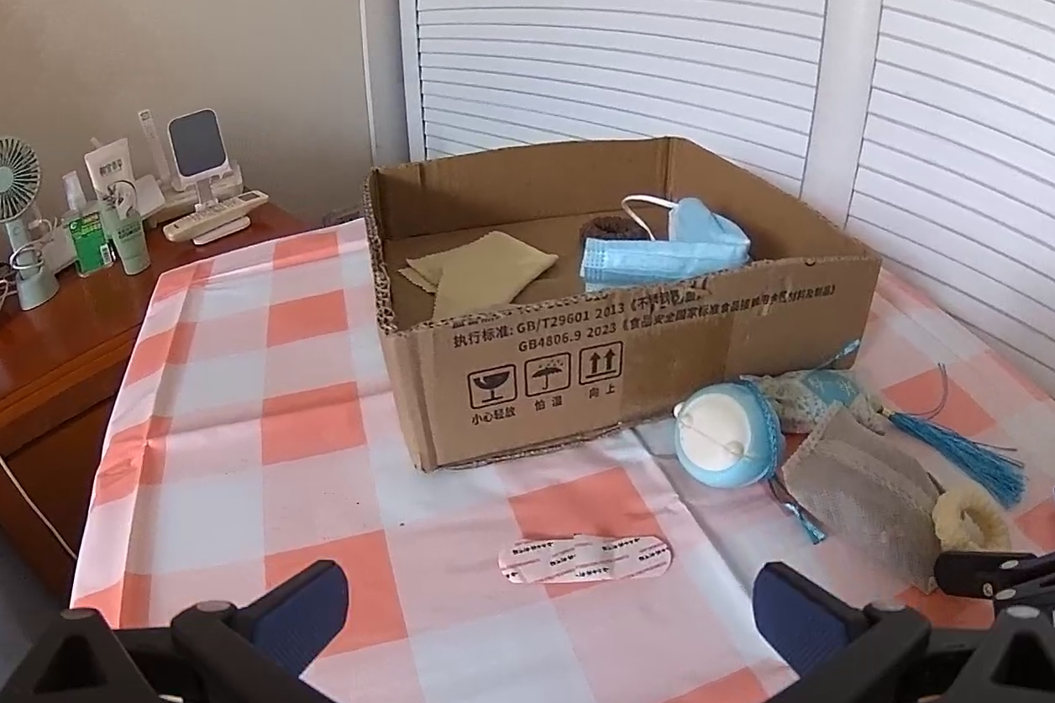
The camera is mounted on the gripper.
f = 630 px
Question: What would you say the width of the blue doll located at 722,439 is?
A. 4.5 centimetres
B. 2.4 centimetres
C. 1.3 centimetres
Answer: A

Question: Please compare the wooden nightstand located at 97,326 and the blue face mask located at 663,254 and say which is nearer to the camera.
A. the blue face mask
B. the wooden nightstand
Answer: A

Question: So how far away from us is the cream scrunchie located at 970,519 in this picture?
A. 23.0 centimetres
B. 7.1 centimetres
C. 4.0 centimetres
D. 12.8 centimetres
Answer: A

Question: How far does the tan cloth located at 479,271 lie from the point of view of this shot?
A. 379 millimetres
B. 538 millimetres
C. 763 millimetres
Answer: A

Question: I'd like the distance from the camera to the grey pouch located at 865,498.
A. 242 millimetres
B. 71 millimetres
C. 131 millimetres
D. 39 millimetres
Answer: A

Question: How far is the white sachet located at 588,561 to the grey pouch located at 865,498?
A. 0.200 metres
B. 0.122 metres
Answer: B

